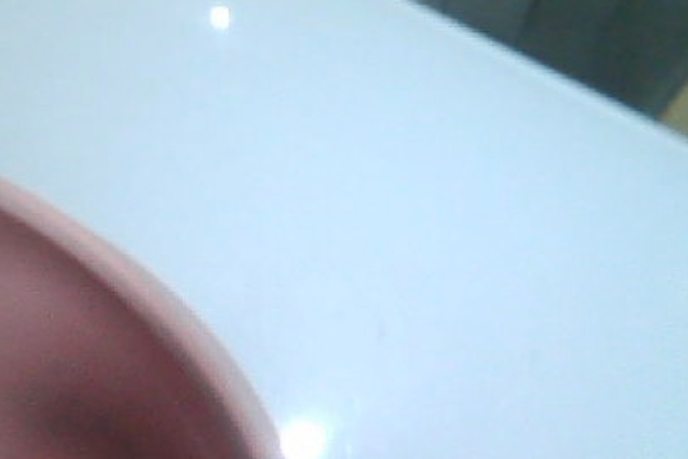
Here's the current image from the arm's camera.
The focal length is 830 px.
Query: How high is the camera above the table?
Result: Approximately 37.2 centimeters
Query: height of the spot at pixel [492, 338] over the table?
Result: Approximately 0.0 centimeters
